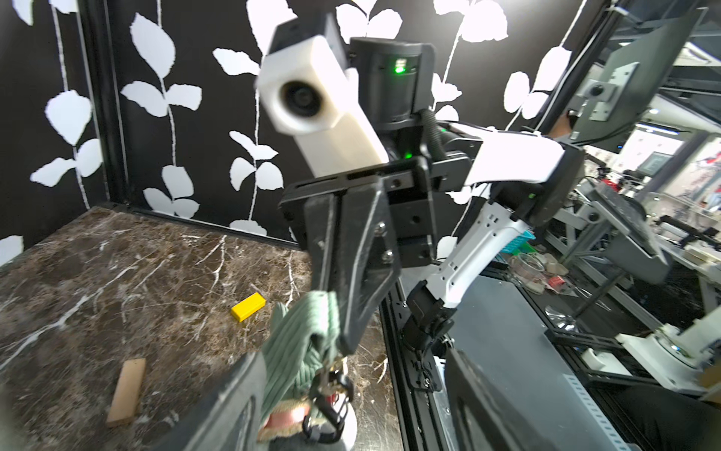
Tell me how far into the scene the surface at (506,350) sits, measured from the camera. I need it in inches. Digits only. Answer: 25.1
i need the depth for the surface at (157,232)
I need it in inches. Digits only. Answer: 23.3
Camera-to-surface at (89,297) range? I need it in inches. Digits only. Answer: 17.0
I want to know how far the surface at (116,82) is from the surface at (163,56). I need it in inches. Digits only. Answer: 5.0
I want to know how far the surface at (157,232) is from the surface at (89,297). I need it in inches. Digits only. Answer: 7.4
